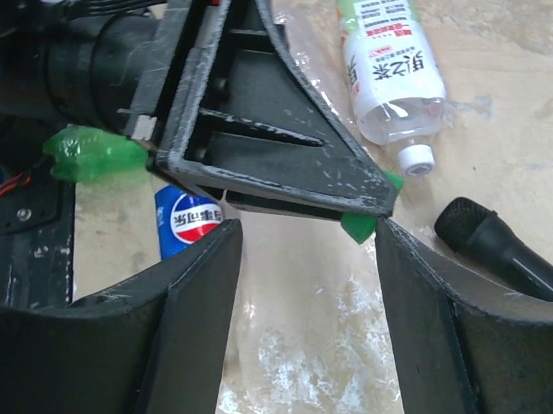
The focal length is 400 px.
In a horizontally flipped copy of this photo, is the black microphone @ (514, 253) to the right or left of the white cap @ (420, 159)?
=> Left.
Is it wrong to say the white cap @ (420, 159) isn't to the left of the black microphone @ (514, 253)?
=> Yes.
